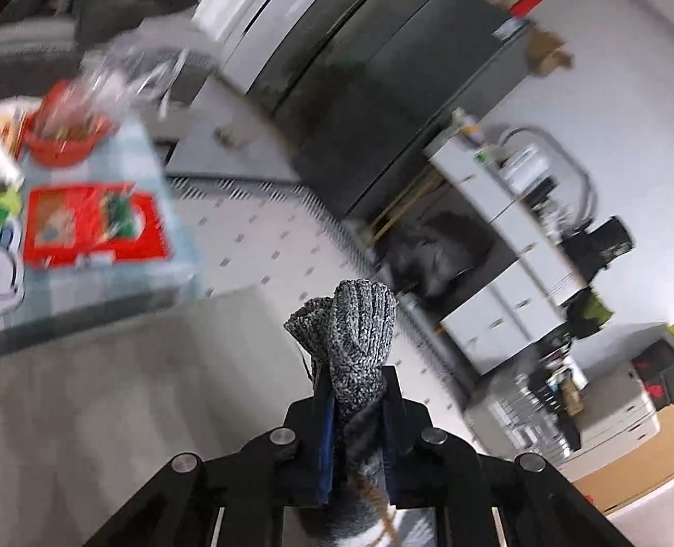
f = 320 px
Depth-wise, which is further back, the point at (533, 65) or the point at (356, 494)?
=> the point at (533, 65)
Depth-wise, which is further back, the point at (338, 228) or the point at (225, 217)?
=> the point at (338, 228)
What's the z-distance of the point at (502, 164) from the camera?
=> about 120.4cm
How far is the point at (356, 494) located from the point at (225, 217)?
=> about 116.9cm
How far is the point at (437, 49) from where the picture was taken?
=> about 119.7cm
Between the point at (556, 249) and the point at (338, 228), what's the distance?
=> about 103.6cm
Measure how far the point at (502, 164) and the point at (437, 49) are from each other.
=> about 63.9cm
